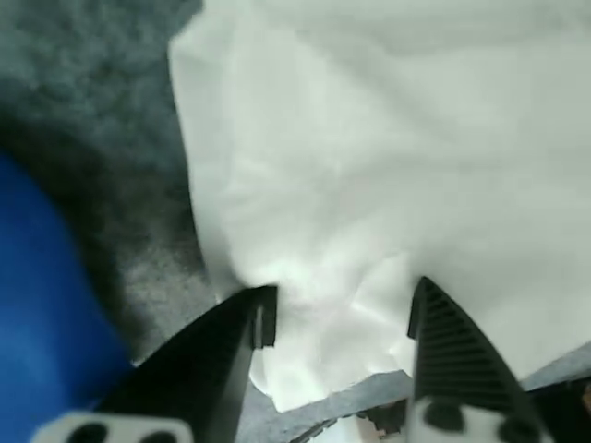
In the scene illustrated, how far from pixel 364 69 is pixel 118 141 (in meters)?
0.044

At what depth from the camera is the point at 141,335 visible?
0.122 m

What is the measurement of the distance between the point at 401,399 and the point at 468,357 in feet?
0.492

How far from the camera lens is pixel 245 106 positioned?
0.072m

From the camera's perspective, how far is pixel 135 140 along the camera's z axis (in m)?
0.072

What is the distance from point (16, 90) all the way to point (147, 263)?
1.85 inches

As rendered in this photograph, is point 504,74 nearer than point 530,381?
Yes

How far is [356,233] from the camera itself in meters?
0.105

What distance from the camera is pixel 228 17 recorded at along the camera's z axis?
6.0 cm

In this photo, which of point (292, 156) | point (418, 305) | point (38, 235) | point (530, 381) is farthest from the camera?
point (530, 381)

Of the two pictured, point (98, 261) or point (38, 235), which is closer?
point (38, 235)

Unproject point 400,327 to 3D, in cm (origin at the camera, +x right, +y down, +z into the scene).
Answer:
(3.7, 3.6, 14.3)

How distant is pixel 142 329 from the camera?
0.119 m

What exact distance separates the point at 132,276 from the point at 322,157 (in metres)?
0.054

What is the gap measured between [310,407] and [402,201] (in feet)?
0.452

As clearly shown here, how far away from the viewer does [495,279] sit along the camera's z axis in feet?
0.451

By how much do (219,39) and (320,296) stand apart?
0.080 metres

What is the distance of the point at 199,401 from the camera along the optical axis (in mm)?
83

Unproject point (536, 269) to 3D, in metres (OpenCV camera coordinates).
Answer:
(0.080, 0.016, 0.139)

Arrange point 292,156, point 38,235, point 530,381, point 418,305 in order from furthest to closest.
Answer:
point 530,381 → point 418,305 → point 292,156 → point 38,235

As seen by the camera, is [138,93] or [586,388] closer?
[138,93]

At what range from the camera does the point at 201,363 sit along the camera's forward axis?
0.093m

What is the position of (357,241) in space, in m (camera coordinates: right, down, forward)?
(0.016, 0.005, 0.107)
